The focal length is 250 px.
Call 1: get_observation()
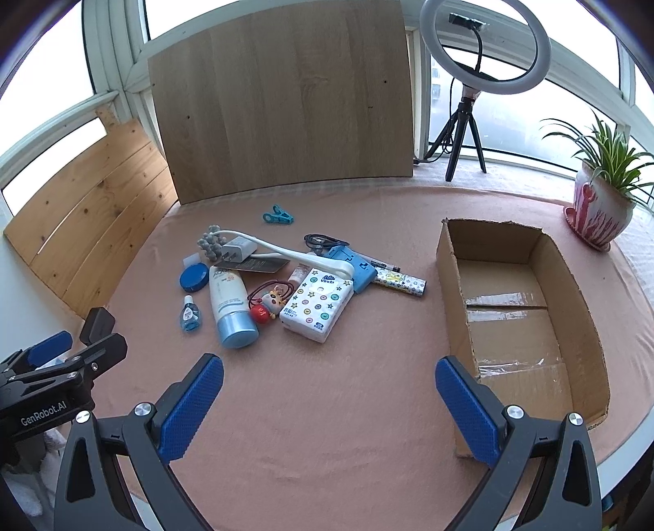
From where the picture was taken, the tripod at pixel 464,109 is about 38 cm away.
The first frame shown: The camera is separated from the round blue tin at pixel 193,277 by 34 cm.
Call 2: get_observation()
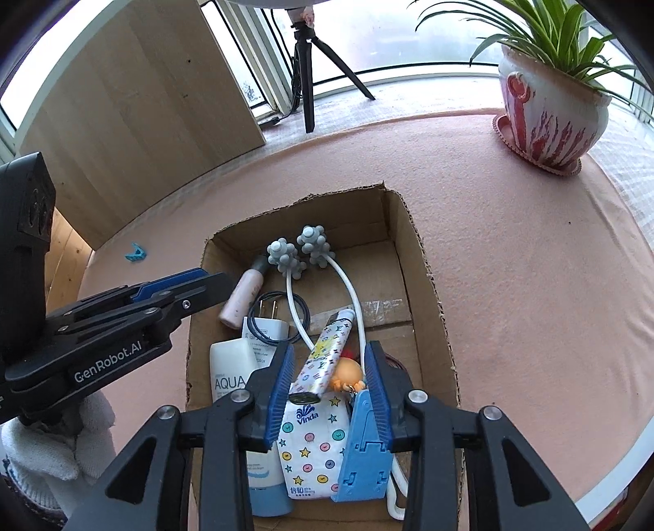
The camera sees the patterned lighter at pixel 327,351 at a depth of 16 cm.
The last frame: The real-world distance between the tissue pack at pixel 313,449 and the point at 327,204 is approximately 18 cm.
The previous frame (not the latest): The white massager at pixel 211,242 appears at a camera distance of 35 cm.
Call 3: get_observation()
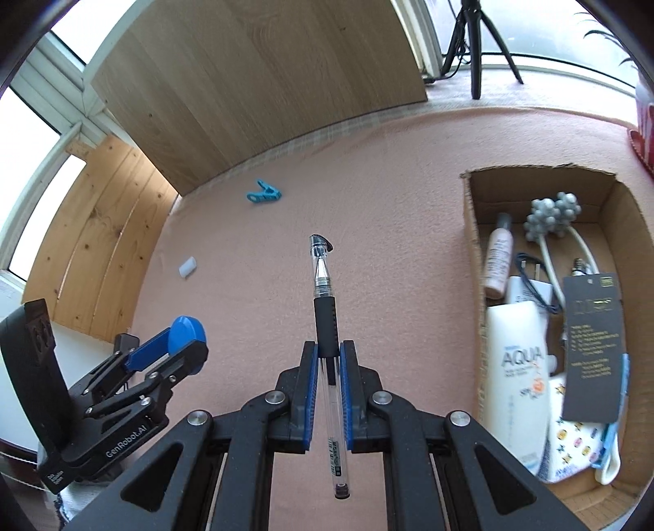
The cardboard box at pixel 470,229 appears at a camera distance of 14 cm.
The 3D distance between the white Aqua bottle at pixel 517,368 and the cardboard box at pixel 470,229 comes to 9 cm.
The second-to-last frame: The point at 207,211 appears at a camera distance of 33 cm.
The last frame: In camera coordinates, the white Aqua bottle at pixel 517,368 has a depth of 11 cm.
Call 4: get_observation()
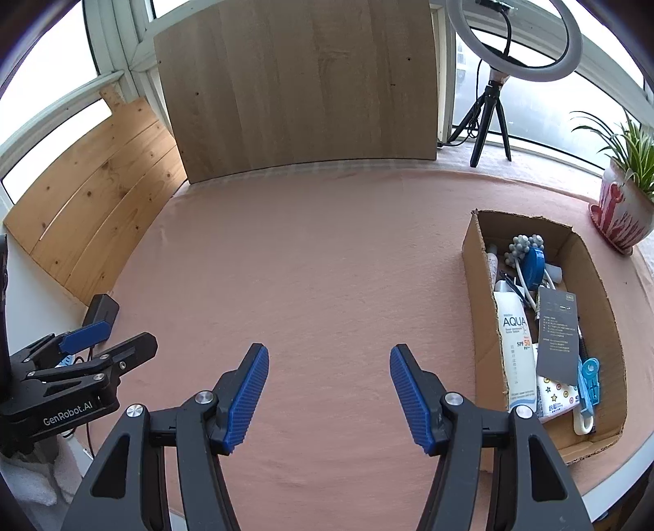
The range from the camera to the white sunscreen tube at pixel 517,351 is 16 cm.
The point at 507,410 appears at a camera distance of 12 cm.
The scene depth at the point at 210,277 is 31 cm.
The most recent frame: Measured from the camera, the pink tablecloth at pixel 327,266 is 30 cm away.
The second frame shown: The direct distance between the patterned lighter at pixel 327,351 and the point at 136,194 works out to 51 cm.
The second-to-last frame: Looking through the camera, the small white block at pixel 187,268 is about 34 cm away.
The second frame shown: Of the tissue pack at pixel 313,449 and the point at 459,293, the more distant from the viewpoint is the point at 459,293.
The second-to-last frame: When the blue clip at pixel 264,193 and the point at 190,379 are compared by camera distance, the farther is the blue clip at pixel 264,193.
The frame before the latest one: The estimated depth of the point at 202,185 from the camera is 47 cm.
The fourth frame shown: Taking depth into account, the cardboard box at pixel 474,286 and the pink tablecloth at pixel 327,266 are 17 cm apart.
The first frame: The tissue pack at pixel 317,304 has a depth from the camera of 26 cm.
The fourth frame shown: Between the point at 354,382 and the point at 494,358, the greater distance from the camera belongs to the point at 354,382.
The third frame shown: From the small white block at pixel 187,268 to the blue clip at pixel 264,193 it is 16 cm.
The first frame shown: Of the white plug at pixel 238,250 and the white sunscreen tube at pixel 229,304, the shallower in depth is the white sunscreen tube.
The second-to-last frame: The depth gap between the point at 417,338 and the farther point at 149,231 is 27 cm.
